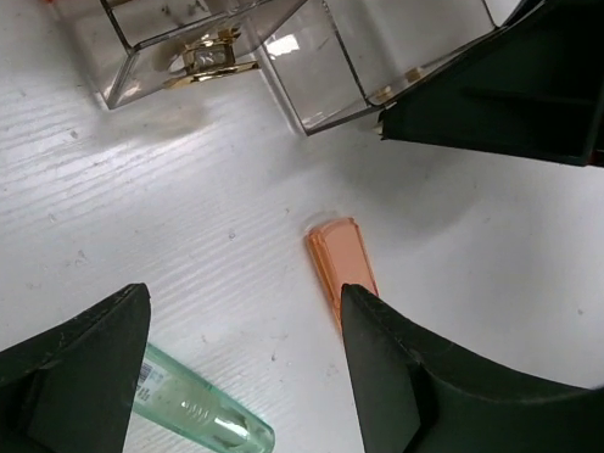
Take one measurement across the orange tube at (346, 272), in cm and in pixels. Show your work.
Physical size ≈ 2.8 cm
Endpoints: (320, 282), (370, 264)
Size in pixels = sqrt((370 - 320)^2 + (282 - 264)^2) = 53 px
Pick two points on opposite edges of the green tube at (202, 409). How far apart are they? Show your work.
Physical size ≈ 2.5 cm
Endpoints: (184, 438), (216, 387)
Size in pixels = sqrt((216 - 184)^2 + (438 - 387)^2) = 60 px
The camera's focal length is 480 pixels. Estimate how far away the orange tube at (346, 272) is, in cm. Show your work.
Distance = focal length * physical size / size in pixels = 480 * 2.8 / 53 = 25.4 cm
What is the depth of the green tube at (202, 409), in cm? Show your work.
Distance = focal length * physical size / size in pixels = 480 * 2.5 / 60 = 20.0 cm
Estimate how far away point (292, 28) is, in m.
0.247
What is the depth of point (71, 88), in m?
0.201
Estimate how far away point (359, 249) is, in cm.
24.4
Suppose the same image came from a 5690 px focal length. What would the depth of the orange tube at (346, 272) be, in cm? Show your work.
Distance = focal length * physical size / size in pixels = 5690 * 2.8 / 53 = 300.6 cm
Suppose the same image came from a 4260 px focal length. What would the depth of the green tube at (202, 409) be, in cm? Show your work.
Distance = focal length * physical size / size in pixels = 4260 * 2.5 / 60 = 177.5 cm
